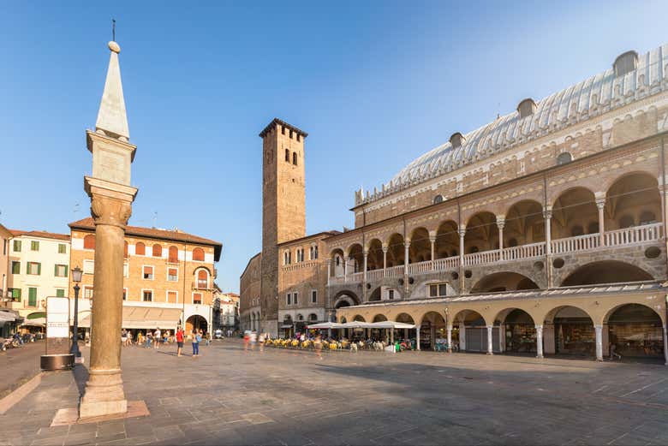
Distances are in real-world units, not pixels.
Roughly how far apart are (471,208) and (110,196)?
22.2 m

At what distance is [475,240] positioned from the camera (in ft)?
100

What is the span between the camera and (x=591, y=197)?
23.7 m

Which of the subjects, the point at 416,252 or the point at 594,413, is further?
the point at 416,252

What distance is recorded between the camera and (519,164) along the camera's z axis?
94.8ft

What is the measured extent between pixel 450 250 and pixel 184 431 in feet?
95.0

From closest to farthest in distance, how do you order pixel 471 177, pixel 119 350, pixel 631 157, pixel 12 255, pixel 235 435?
pixel 235 435 < pixel 119 350 < pixel 631 157 < pixel 471 177 < pixel 12 255

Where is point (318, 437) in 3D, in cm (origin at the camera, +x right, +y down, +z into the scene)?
(-23, 307, 613)

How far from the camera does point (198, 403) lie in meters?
8.58

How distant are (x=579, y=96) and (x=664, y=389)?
2336 cm

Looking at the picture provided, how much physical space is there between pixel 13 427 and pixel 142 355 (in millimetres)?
17457

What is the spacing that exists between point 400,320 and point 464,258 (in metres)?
7.74

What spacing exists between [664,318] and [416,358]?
10.2m

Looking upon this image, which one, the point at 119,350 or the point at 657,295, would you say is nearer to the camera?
the point at 119,350

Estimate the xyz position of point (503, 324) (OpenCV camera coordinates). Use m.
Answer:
(10.04, 5.97, 25.34)

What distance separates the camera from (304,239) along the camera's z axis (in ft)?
144

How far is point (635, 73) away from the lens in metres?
25.8

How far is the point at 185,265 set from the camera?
1786 inches

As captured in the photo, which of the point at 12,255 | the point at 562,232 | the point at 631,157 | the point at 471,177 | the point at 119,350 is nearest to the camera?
the point at 119,350

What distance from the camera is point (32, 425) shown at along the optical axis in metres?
6.84

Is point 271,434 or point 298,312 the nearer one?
point 271,434

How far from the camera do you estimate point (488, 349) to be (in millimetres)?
22859

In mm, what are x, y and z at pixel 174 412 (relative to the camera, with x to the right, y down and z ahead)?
(-2896, 3432, 7781)
